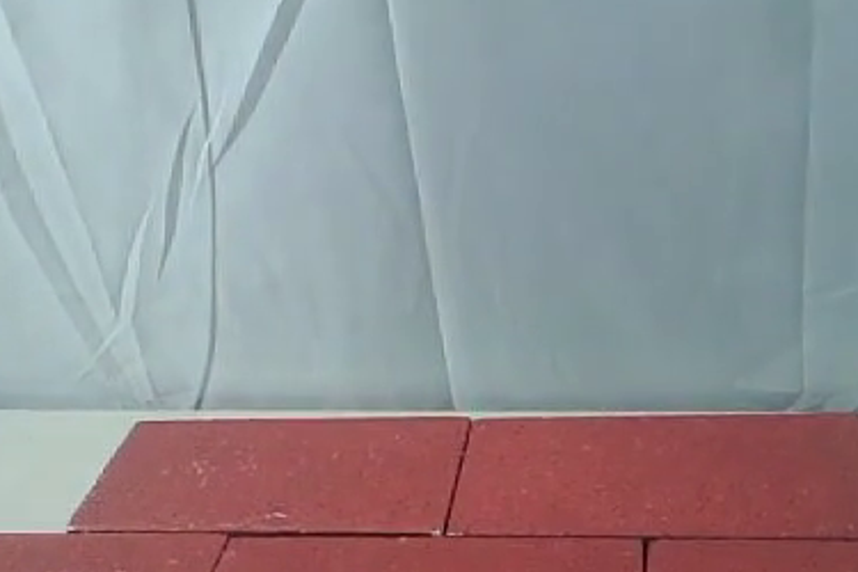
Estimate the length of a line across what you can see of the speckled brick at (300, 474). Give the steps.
True span ~ 23.1 cm
Opposite edges: (101, 474), (454, 474)
Span in pixels = 454 - 101 = 353 px
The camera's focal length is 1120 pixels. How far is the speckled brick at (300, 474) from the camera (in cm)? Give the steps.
Depth = focal length * true span / span in pixels = 1120 * 23.1 / 353 = 73.3 cm
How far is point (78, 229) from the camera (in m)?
0.843
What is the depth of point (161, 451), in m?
0.741
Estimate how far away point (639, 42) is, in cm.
66.8
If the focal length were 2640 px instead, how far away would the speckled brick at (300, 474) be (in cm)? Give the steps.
Depth = focal length * true span / span in pixels = 2640 * 23.1 / 353 = 172.8 cm
